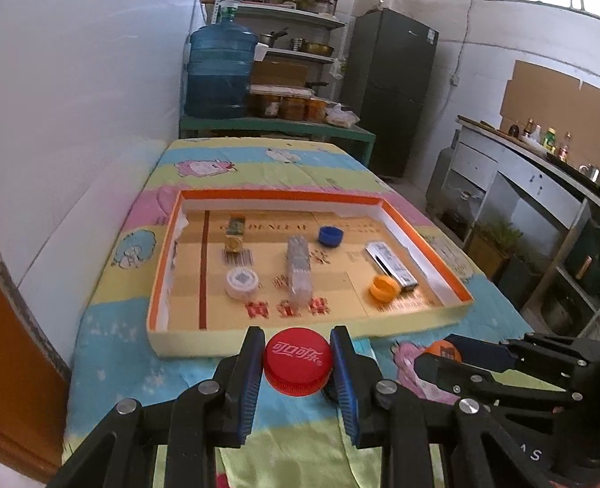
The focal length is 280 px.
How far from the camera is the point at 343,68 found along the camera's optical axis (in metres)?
1.839

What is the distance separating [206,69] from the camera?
0.848 meters

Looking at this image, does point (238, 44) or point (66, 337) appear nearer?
point (66, 337)

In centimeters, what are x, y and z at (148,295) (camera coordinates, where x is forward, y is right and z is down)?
(22.1, -13.8, 4.5)

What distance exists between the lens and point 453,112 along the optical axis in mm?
1843

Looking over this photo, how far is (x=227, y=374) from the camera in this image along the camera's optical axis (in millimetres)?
80

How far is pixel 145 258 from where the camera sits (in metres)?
0.261

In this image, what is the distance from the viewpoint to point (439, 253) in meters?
0.373

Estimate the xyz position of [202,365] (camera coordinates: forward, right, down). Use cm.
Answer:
(17.7, -7.1, 8.7)

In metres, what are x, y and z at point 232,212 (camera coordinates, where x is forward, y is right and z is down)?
(0.361, -0.090, -0.043)

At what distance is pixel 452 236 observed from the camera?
4.715 feet

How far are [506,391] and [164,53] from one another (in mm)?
756

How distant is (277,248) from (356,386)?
0.768ft

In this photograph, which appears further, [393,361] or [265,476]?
[393,361]

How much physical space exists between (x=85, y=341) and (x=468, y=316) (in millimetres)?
386

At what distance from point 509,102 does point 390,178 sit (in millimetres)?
1286

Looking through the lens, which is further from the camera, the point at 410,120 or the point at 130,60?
the point at 410,120

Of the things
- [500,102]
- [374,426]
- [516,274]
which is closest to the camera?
[374,426]

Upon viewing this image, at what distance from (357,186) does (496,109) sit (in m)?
1.828

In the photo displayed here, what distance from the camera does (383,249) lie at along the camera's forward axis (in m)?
0.322

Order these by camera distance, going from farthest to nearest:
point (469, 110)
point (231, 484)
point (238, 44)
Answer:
point (469, 110) > point (238, 44) > point (231, 484)

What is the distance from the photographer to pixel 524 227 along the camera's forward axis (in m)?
1.200

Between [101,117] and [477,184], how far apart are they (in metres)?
1.551
